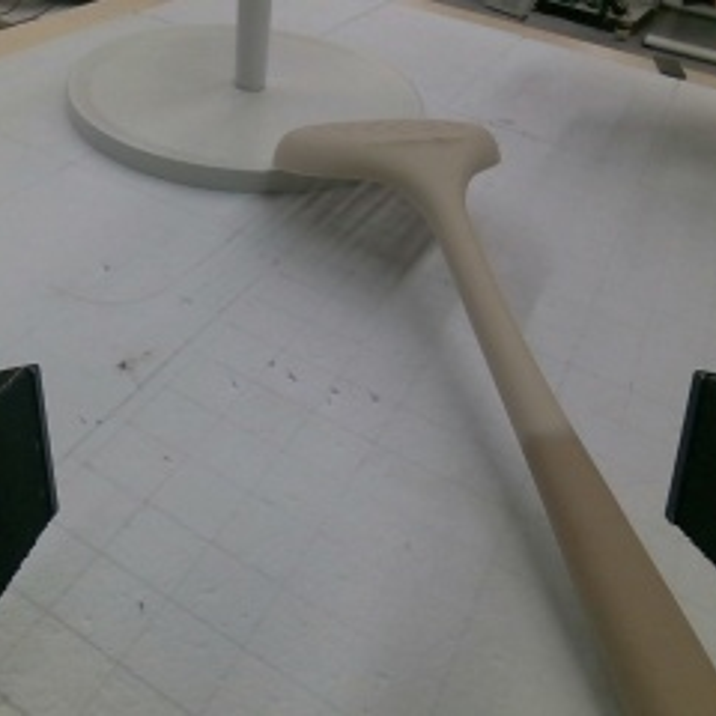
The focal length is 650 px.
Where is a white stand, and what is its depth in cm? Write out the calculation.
Position in the image: (186, 96)
Endpoints: (70, 95), (416, 95)
Size in pixels = 416 − 70 = 346 px
True size ≈ 20.5 cm
Distance = focal length × true size / size in pixels = 650 × 20.5 / 346 = 38.5 cm
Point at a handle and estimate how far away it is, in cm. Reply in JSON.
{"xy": [666, 678], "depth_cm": 16.2}
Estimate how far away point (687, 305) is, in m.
0.290
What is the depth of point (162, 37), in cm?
43.2
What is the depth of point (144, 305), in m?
0.256
